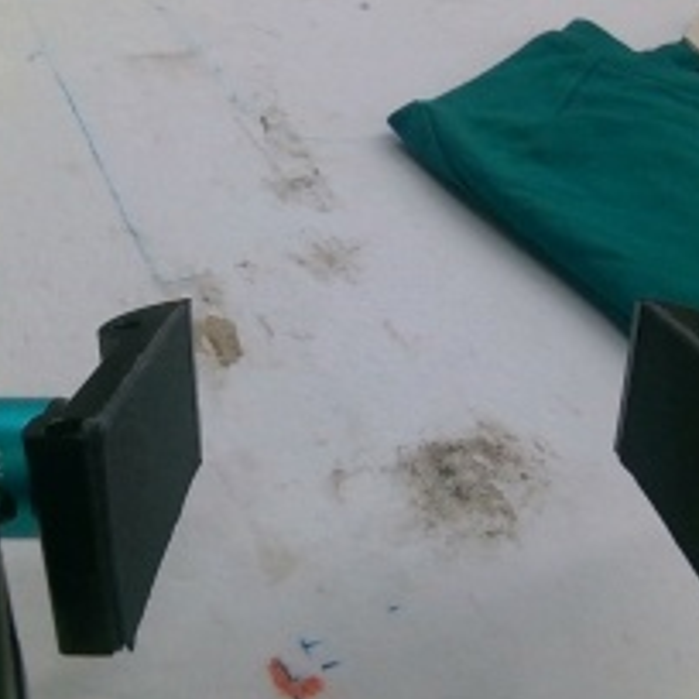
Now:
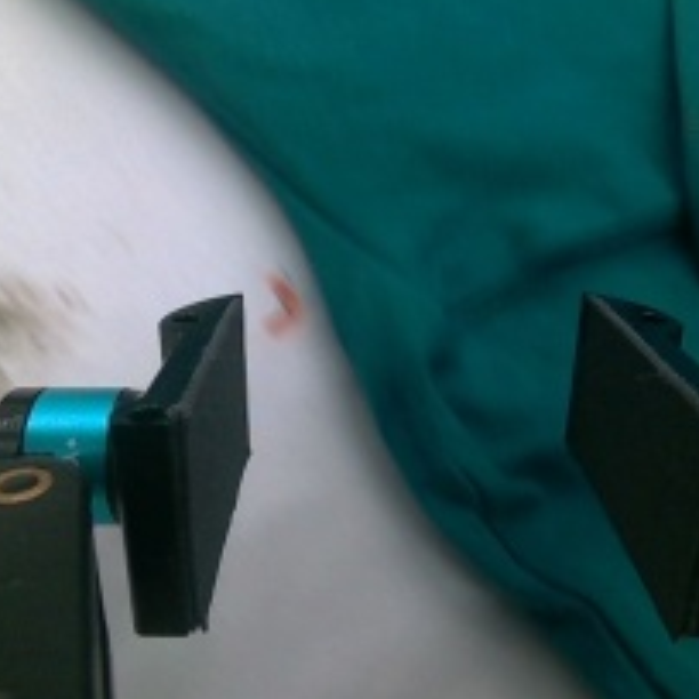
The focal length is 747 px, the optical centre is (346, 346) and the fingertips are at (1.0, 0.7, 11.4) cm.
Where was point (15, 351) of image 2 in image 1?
[509, 481]
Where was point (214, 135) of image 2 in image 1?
[626, 342]
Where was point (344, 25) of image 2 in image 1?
out of view
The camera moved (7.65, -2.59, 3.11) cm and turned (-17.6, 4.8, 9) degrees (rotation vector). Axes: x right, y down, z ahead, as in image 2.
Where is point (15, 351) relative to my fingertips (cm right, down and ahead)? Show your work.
Match in image 1: (509, 481)
Lens distortion: small
With the camera's turn undone = (509, 481) rotated by (17.6, -4.8, -9) degrees = (445, 228)
Shift in x = 445 − 15 = 430 px
Pixels from centre = 445 − 346 = 99 px
Depth = (focal length × move right − pixels from centre × move ahead) / shift = (747 × 7.65 − 99 × 3.11) / 430 = (5714.55 − 307.89) / 430 = 5406.66 / 430 = 12.6 cm
Right of the camera = (x − centre x) × depth / focal length = (15 − 346) × 12.6 / 747 = -5.6 cm
Down from the camera = (y − centre y) × depth / focal length = (351 − 346) × 12.6 / 747 = 0.1 cm
Offset = (right, down, depth) − fingertips = (-5.6, 0.1, 12.6) − (1.0, 0.7, 11.4) = (-6.6, -0.6, 1.2) cm
Would closing now pinch that exact spot? no
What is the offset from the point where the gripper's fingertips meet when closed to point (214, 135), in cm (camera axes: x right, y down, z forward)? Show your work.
Match in image 1: (626, 342)
Lens distortion: small
With the camera's turn undone = (626, 342) rotated by (17.6, -4.8, -9) degrees = (548, 67)
Shift in x = 548 − 214 = 334 px
Pixels from centre = 548 − 346 = 202 px
Depth = (focal length × move right − pixels from centre × move ahead) / shift = (747 × 7.65 − 202 × 3.11) / 334 = (5714.55 − 628.22) / 334 = 5086.33 / 334 = 15.2 cm
Right of the camera = (x − centre x) × depth / focal length = (214 − 346) × 15.2 / 747 = -2.7 cm
Down from the camera = (y − centre y) × depth / focal length = (135 − 346) × 15.2 / 747 = -4.3 cm
Offset = (right, down, depth) − fingertips = (-2.7, -4.3, 15.2) − (1.0, 0.7, 11.4) = (-3.7, -5.0, 3.8) cm
Would closing now pinch that exact spot? no
